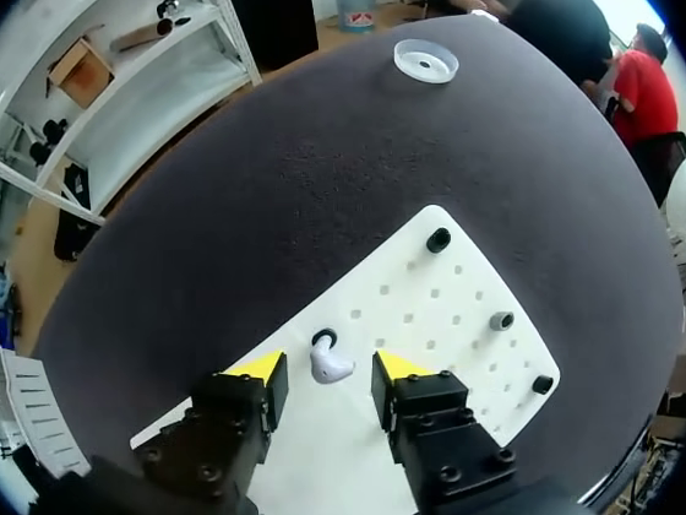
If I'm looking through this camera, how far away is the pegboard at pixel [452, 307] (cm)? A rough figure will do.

~14 centimeters

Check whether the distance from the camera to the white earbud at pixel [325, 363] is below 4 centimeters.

no

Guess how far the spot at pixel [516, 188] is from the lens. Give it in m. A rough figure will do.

~0.16 meters

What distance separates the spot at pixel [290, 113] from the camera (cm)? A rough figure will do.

~18 centimeters

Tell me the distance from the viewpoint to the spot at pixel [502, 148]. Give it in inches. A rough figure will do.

~7 inches

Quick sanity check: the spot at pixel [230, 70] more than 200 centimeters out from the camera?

no

